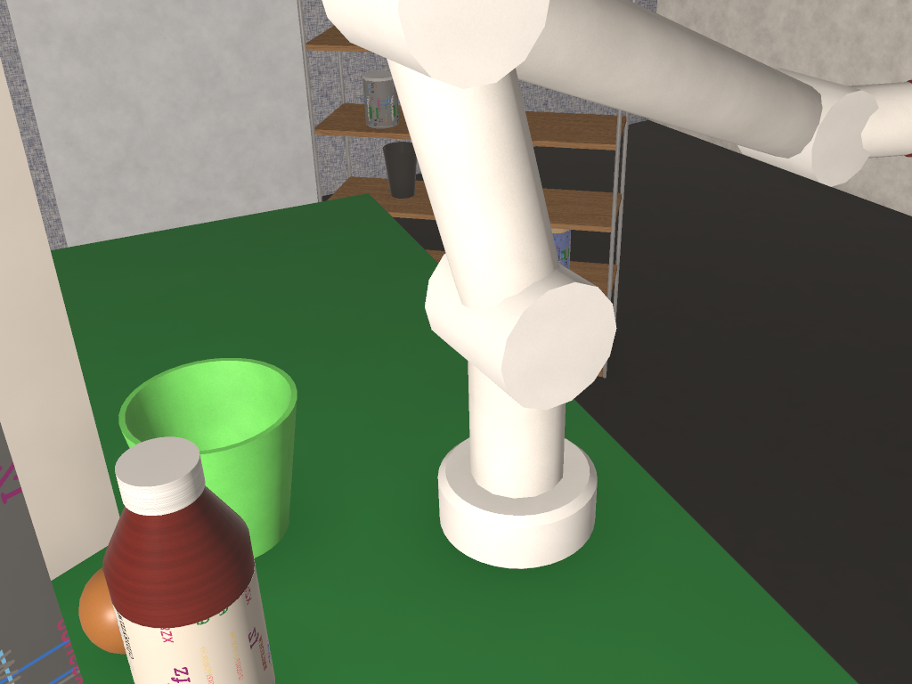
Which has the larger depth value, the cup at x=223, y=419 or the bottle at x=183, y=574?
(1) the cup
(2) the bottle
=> 1
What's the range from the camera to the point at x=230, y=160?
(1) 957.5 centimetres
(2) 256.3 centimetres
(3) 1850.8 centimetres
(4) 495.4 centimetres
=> 2
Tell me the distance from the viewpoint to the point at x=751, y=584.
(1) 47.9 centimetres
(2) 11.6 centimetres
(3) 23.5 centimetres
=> 1
